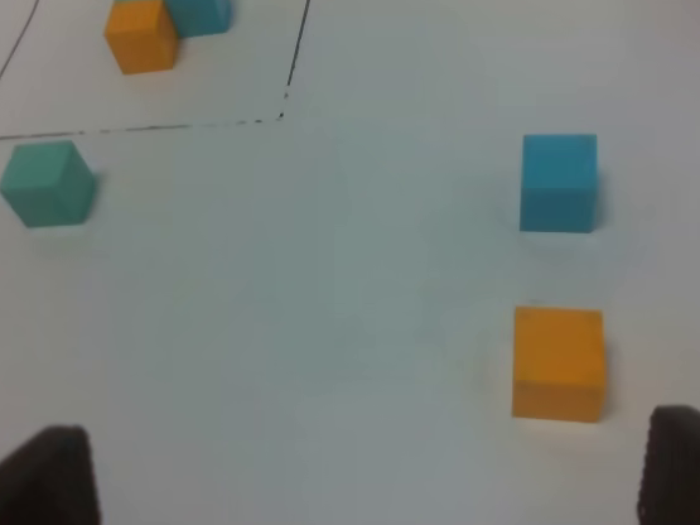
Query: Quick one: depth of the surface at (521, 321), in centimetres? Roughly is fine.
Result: 37 cm
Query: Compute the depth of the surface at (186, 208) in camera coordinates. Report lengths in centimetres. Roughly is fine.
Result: 50 cm
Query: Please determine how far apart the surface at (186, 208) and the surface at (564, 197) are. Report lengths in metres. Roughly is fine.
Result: 0.24 m
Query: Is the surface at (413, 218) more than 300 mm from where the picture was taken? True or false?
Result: True
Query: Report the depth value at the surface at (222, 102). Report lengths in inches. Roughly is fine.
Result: 22 in
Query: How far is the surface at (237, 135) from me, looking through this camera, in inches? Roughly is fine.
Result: 21 in
